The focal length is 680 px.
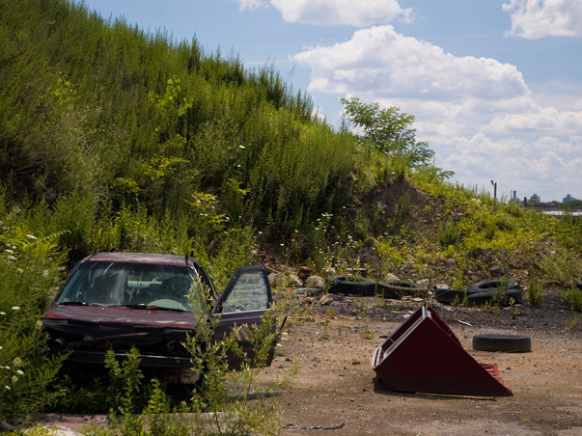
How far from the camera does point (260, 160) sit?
68.6 feet

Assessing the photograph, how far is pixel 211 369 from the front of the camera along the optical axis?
5.12 metres

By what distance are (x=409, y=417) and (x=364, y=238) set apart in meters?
14.5

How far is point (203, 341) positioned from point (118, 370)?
101 centimetres

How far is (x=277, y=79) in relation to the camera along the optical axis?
26645mm

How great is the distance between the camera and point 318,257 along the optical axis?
19264 mm

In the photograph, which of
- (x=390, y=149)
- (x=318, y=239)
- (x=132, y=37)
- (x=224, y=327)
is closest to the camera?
(x=224, y=327)

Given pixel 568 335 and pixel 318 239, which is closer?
pixel 568 335

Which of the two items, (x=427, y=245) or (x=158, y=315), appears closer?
(x=158, y=315)

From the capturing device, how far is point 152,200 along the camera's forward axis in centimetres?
1755

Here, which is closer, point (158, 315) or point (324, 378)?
point (158, 315)

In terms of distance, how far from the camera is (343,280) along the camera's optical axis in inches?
677

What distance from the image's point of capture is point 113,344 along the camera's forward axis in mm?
6016

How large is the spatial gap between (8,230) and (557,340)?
9629 millimetres

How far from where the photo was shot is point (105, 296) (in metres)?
7.02

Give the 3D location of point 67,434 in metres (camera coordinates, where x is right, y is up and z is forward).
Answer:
(-1.69, -1.63, 5.11)

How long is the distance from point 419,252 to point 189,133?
25.5ft

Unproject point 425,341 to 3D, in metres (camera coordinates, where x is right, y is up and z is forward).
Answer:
(1.49, -1.38, 7.54)

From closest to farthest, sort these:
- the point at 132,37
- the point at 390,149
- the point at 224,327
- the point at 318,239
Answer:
the point at 224,327
the point at 318,239
the point at 132,37
the point at 390,149

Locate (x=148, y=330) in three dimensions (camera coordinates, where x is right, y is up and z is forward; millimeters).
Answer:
(-1279, -1006, 6063)

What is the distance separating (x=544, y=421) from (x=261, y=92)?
20162 mm

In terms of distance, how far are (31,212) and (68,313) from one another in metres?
7.40

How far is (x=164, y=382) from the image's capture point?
19.7ft
